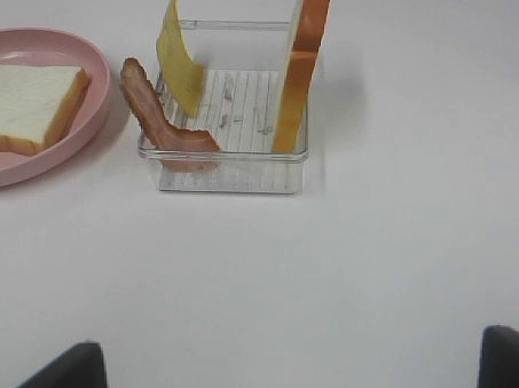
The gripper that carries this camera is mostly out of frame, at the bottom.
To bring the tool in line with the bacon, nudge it left.
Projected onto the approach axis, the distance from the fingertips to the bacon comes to 35.5 cm.
